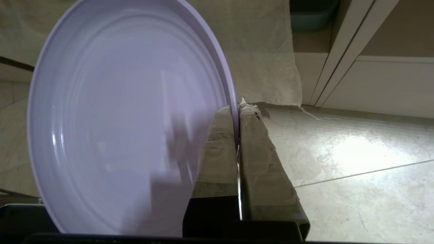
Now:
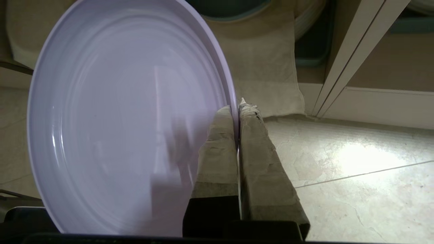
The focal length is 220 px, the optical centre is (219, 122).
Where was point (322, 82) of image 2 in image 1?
[327, 52]
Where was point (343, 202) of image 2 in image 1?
[345, 204]
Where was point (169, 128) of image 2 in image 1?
moved
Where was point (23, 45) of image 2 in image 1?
out of view
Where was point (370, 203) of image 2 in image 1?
[375, 206]
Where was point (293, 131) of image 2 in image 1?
[288, 123]
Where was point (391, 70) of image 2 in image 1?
[423, 33]
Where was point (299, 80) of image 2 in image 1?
[296, 50]
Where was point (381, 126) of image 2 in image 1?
[389, 117]
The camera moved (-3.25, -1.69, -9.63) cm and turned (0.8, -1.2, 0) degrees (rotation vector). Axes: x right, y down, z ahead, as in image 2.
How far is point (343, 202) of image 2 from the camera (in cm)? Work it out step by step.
In image 1: (345, 204)
Lens distortion: small
With the camera's turn undone = (345, 204) rotated by (-0.8, 1.2, 0) degrees = (352, 209)
Shift in x = 352 − 343 = 9 px, too small to triangulate
Depth by eye ≈ 66.1 cm
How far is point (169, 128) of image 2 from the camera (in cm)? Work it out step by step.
In image 1: it moved, so can't triangulate
Depth by eye ≈ 16.8 cm
